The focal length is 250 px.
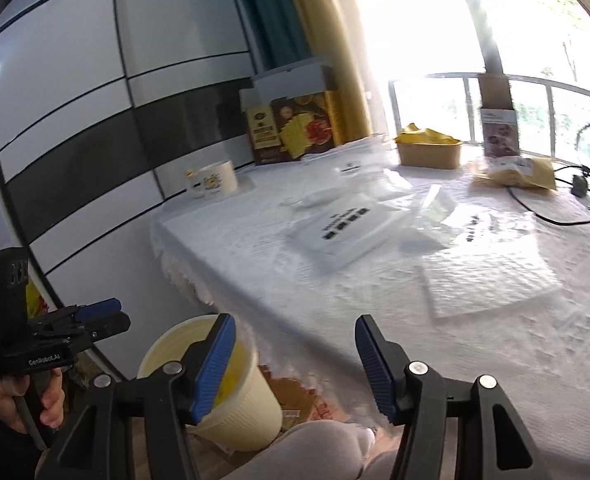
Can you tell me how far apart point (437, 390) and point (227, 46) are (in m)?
1.18

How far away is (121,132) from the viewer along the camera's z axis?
25.76 inches

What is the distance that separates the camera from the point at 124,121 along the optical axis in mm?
648

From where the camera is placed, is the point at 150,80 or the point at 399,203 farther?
the point at 150,80

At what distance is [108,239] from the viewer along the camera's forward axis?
2.314 ft

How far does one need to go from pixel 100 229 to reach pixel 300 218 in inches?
28.83

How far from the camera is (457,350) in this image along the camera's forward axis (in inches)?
5.17

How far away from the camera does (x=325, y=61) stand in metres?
0.67

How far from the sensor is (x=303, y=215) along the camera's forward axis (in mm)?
406

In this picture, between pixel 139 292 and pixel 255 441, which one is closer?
pixel 255 441

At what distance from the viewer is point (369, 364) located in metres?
0.09

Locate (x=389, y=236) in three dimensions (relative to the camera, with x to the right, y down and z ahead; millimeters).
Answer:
(112, -5, 286)

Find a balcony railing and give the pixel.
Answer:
[551, 116]

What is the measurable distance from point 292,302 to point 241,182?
0.56 metres

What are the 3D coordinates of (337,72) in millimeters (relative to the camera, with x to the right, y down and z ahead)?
(138, -542, 677)

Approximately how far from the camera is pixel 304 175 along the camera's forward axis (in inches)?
24.96

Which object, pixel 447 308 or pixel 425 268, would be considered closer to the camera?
pixel 447 308

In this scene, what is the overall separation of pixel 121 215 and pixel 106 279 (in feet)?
0.80
